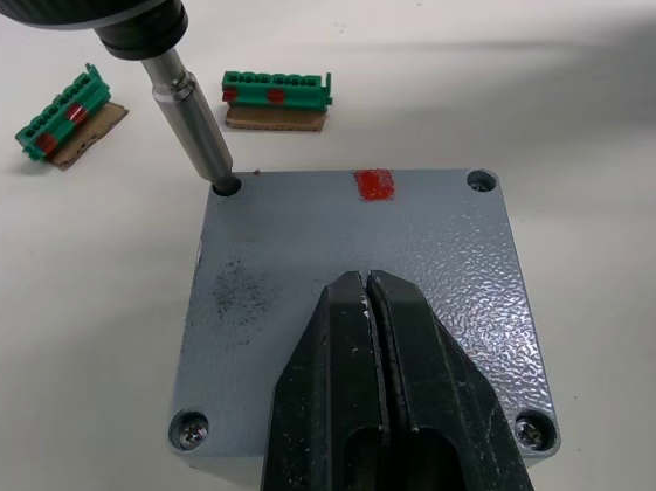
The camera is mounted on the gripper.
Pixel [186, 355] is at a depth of 8.8 centimetres.
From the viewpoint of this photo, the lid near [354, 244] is 10.1 centimetres away.
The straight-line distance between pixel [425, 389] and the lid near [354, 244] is 4.5 centimetres.
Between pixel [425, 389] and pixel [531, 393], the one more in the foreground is pixel [425, 389].
